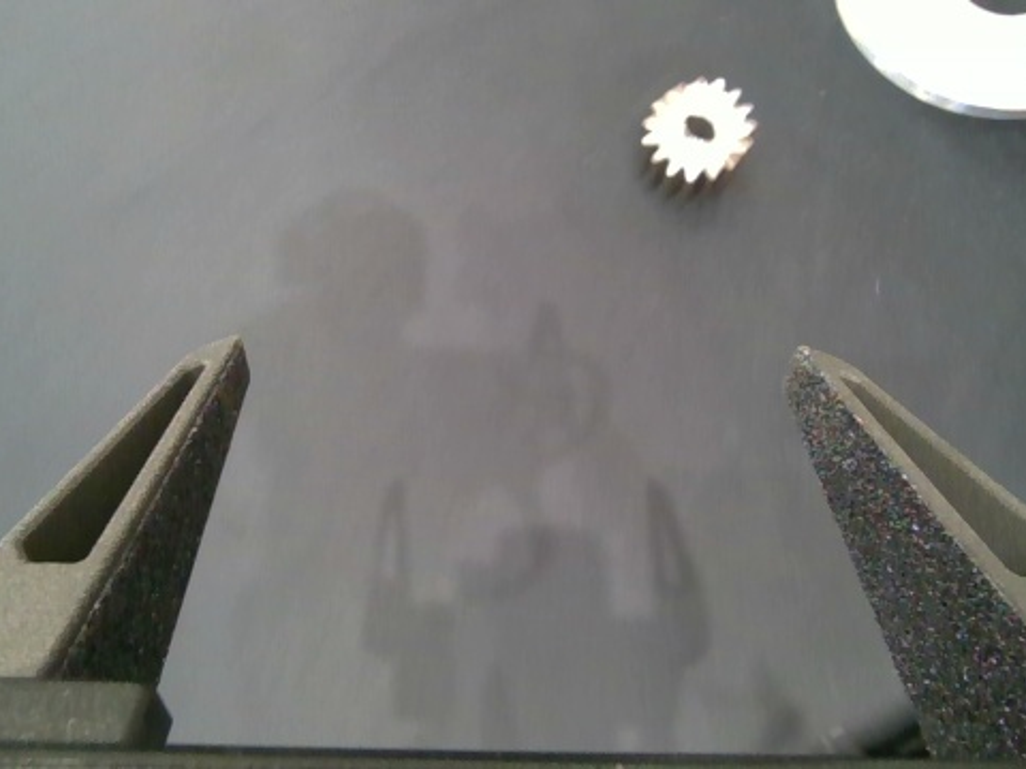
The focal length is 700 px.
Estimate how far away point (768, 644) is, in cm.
27.0
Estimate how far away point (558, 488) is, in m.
0.285
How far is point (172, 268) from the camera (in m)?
0.311
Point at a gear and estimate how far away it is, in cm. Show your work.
Pixel: (700, 127)
Opposite edges: (665, 163), (739, 89)
Span in pixels = √((739 − 665)² + (163 − 89)²) = 105 px
True span ≈ 4.4 cm
Depth = focal length × true span ÷ span in pixels = 700 × 4.4 ÷ 105 = 29.3 cm
